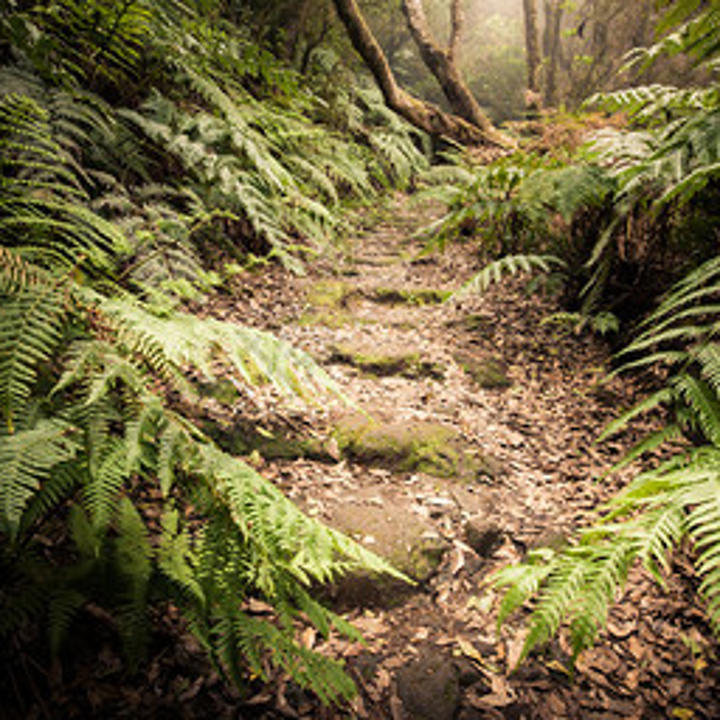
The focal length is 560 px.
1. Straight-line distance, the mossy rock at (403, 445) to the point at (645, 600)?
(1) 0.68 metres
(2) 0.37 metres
1
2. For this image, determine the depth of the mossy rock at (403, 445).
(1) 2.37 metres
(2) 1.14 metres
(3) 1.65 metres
3
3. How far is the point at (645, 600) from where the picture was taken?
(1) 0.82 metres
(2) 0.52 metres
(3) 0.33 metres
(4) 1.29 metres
4
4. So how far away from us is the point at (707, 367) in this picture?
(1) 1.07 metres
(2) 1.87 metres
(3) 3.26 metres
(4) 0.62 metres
1
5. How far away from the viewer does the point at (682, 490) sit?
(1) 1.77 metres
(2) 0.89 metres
2
